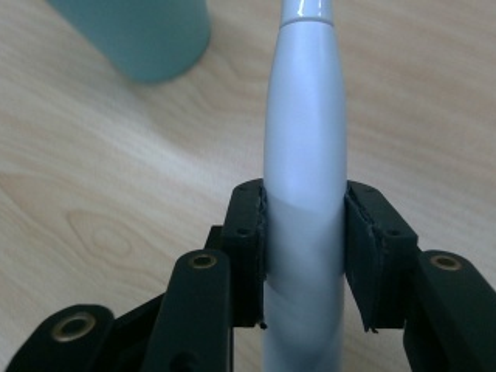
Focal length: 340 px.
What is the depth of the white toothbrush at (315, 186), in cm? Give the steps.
Actual size ≈ 2.2 cm
Edges: (264, 186), (344, 186)
Apparent size = 344 − 264 = 80 px
Distance from the camera = focal length × actual size ÷ apparent size = 340 × 2.2 ÷ 80 = 9.4 cm
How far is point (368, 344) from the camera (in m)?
0.156
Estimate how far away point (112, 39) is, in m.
0.168
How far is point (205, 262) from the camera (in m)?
0.071
